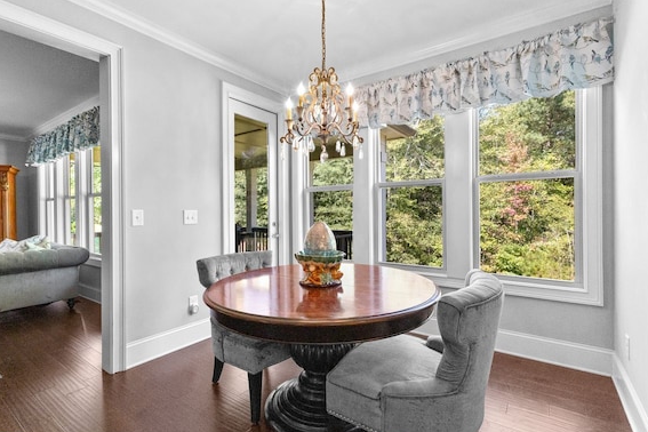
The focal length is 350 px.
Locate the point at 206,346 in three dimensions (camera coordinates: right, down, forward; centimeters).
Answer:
(-103, 115, 305)

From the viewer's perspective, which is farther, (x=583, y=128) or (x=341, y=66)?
(x=341, y=66)

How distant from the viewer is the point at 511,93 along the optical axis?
269 centimetres

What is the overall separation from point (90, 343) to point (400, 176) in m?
3.27

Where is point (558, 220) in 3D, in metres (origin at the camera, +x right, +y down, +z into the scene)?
(1.81, 0.03, 2.73)

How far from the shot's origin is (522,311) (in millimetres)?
2809

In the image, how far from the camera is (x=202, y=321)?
3228 mm

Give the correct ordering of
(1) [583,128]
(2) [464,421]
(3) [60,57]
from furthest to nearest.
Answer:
(3) [60,57] > (1) [583,128] > (2) [464,421]

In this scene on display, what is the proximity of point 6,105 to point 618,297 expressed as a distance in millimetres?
7050

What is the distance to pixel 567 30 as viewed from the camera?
2.47 meters

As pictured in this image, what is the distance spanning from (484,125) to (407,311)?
7.26ft

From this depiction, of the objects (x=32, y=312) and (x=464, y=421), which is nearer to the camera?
(x=464, y=421)

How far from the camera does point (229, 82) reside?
3459 mm

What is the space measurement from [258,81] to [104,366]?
2.99 metres

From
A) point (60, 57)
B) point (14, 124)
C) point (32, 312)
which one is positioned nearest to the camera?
point (60, 57)

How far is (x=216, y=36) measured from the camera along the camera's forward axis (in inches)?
115

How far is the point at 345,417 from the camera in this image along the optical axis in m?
1.43

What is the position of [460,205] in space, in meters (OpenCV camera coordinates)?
(1.18, -0.09, 3.06)

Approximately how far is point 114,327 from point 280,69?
2779 millimetres

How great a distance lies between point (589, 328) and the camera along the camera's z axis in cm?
254

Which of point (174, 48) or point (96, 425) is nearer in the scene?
point (96, 425)

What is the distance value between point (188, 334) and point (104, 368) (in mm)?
663

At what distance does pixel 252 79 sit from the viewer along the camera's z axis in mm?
3697
